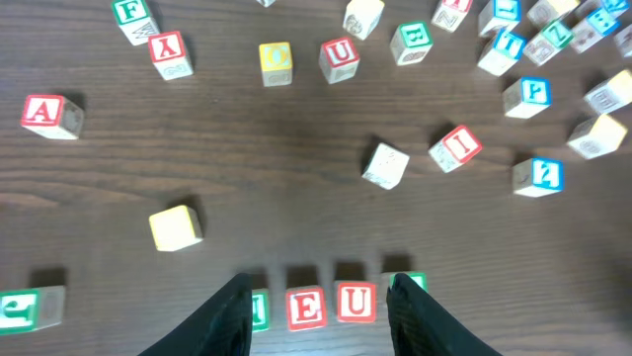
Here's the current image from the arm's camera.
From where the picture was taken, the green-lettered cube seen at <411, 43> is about 12.9 in away.
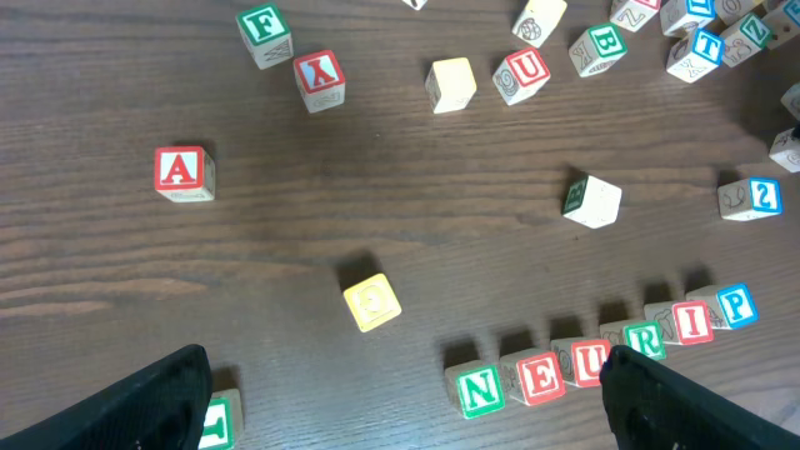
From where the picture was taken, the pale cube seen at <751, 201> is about 13.3 in away.
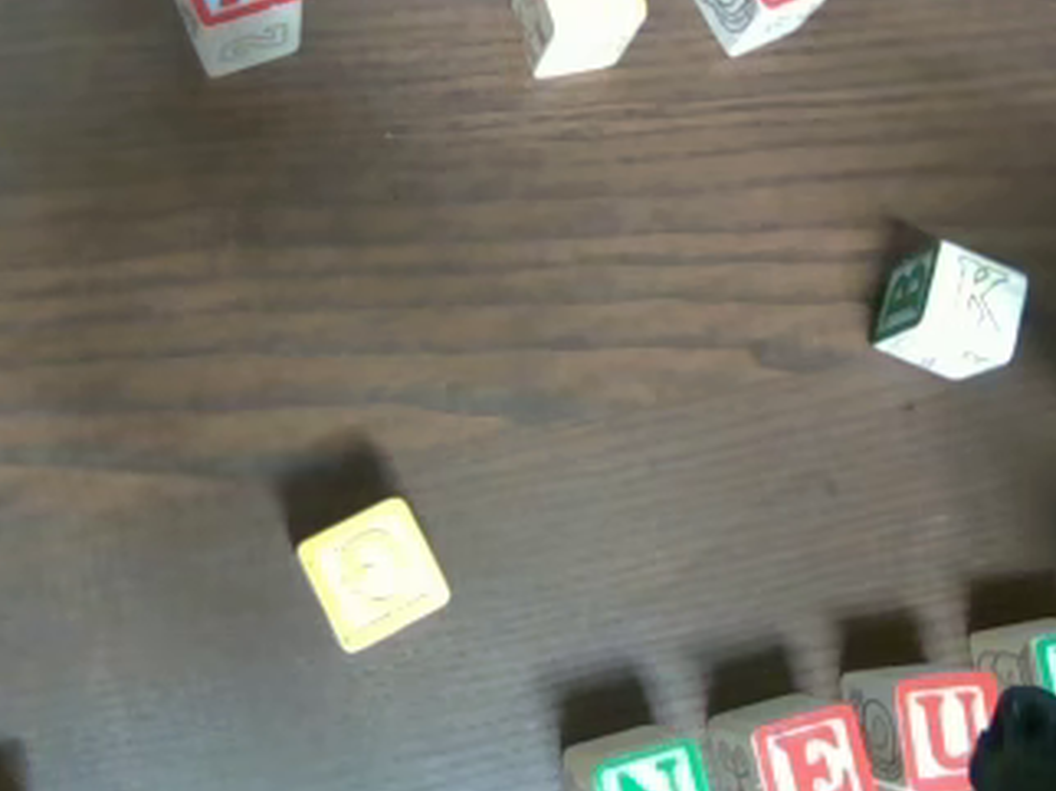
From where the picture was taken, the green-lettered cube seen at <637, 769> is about 10.7 in away.
